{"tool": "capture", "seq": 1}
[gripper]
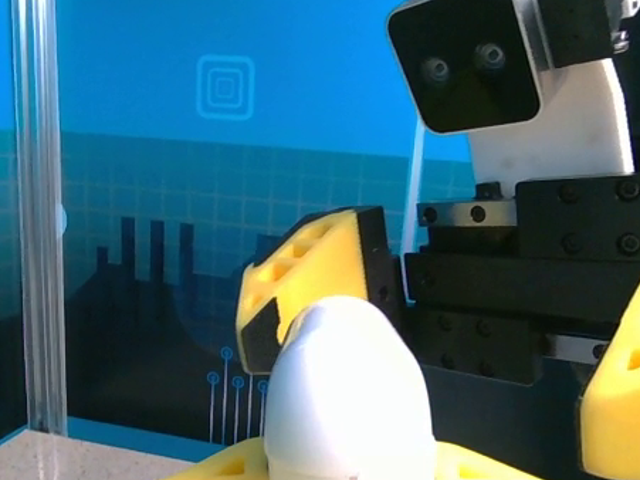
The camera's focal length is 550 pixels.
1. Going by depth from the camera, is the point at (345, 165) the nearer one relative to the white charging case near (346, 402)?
nope
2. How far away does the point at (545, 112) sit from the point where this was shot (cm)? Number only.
16.4
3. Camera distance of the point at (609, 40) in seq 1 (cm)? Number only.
14.1
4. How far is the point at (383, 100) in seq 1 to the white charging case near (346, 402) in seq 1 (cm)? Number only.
62.0
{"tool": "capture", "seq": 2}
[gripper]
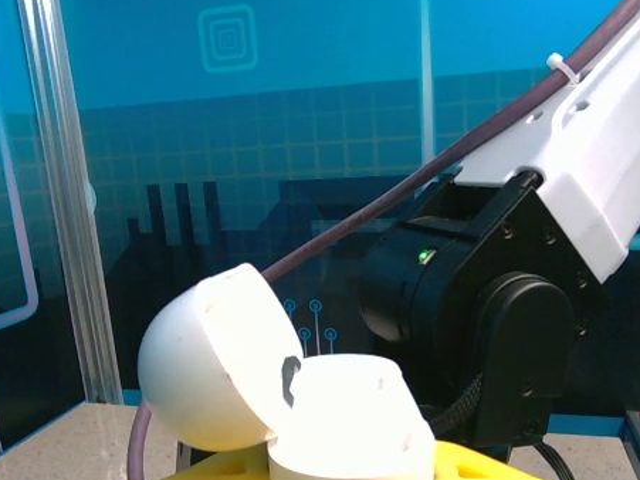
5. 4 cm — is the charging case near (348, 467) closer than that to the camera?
nope
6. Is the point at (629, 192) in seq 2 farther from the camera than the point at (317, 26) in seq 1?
nope
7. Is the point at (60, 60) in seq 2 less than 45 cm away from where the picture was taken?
nope
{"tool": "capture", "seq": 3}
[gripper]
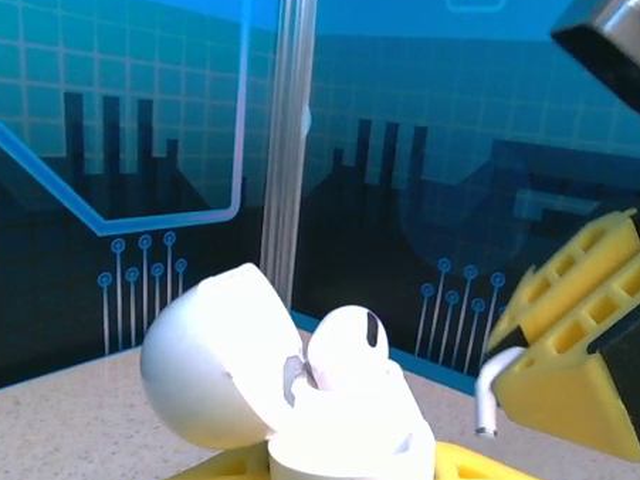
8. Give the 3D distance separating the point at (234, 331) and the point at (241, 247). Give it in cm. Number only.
77.1
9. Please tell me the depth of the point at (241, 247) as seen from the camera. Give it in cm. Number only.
83.1
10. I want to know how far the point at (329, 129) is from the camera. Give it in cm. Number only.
79.9
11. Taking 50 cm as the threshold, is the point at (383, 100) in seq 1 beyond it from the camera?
yep
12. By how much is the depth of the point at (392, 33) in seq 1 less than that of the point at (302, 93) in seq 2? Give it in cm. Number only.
52.5
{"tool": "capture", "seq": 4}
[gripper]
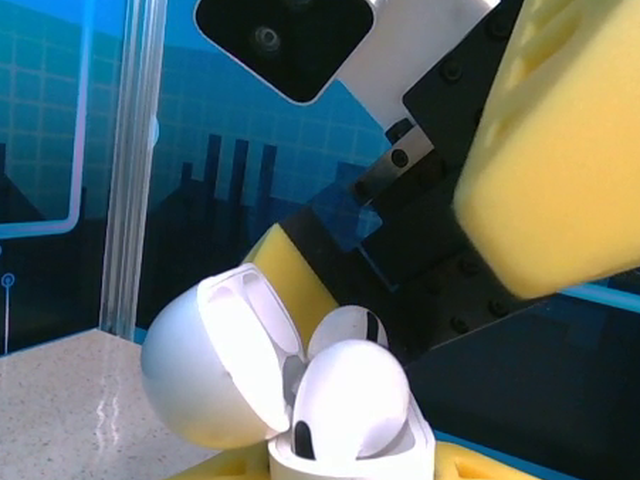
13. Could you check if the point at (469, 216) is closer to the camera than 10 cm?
yep
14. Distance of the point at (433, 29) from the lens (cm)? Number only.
15.6
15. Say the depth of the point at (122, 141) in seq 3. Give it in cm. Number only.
64.9
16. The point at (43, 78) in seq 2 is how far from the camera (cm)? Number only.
75.9
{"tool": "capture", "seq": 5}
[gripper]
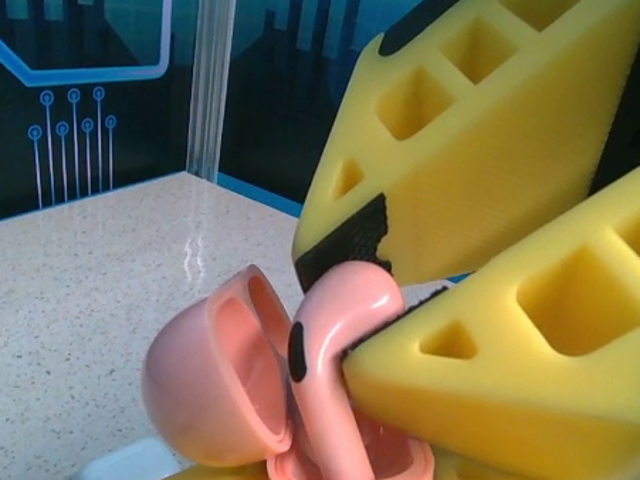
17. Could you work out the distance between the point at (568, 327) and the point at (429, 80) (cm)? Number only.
4.0
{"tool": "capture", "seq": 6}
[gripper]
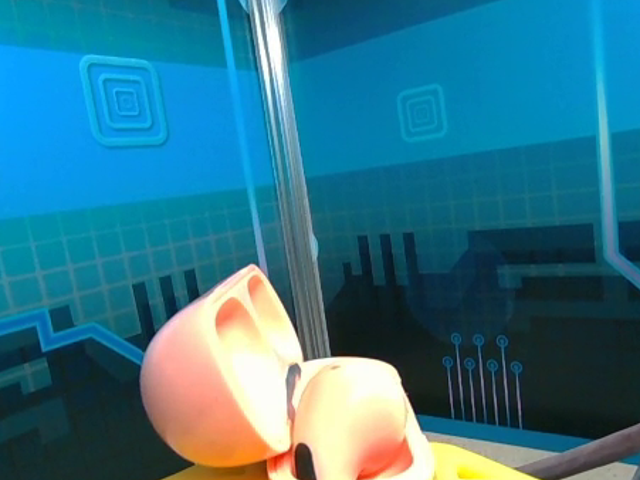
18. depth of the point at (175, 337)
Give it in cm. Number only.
6.4
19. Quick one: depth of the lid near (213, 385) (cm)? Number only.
5.9
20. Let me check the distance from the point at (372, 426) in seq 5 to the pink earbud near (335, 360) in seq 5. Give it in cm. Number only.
1.2
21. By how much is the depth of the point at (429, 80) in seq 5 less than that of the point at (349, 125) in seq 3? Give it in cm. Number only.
69.8
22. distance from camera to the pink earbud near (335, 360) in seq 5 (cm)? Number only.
6.8
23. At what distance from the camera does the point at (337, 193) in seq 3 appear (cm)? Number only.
80.6
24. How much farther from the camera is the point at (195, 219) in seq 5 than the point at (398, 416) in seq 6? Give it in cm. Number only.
66.8
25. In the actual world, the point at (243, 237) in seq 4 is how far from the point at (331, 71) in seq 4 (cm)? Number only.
62.1
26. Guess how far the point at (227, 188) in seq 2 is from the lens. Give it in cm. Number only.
74.3
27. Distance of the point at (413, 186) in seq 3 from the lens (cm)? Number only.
72.8
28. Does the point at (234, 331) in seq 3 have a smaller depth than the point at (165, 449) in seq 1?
yep
